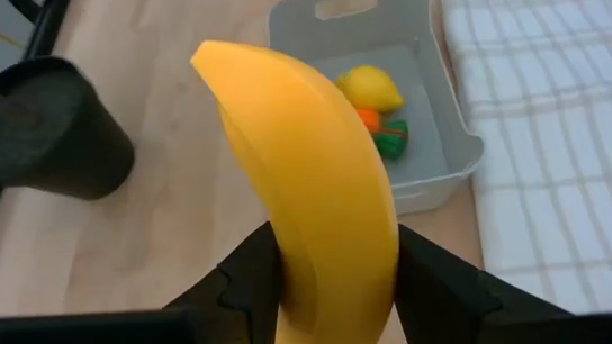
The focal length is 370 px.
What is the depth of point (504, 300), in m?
0.062
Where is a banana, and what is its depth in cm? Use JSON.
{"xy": [297, 133], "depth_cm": 8.0}
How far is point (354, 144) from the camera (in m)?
0.082
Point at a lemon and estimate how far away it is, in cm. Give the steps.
Pixel: (367, 86)
Endpoints: (353, 69), (388, 112)
Size in the image = √((388 - 353)² + (112 - 69)²) = 55 px
True size ≈ 4.9 cm
Distance = focal length × true size / size in the image = 370 × 4.9 / 55 = 33.0 cm
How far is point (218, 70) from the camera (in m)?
0.084
